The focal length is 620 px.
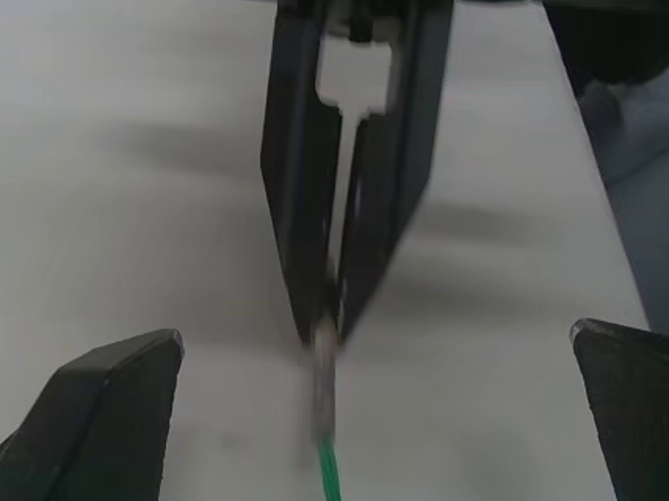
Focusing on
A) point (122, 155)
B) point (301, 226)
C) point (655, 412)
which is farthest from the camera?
point (122, 155)

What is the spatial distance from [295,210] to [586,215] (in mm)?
100

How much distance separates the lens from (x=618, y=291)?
160 mm

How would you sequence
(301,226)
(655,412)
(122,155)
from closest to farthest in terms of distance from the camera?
(655,412)
(301,226)
(122,155)

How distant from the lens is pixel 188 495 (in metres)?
0.113

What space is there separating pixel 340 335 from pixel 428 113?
0.153 feet

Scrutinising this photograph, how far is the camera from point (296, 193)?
116 millimetres

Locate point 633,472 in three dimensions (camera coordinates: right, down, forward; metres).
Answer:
(0.040, 0.030, 0.081)

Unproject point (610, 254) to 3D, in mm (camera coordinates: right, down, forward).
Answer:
(75, 1, 169)

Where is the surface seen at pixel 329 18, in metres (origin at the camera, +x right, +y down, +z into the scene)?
(-0.001, -0.046, 0.124)

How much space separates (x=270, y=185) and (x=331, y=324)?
3.0 centimetres

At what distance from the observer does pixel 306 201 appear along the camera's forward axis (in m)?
0.117

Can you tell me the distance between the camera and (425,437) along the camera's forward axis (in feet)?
0.410

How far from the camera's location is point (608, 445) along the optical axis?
88 millimetres

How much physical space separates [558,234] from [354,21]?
83mm

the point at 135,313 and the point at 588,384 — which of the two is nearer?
the point at 588,384

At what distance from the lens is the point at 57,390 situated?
7.0 cm

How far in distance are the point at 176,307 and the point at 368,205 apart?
5.3 centimetres

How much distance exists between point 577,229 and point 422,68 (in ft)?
0.268

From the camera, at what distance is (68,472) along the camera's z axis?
0.196ft

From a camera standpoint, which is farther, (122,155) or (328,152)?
(122,155)

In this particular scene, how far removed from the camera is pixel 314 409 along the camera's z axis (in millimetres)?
126
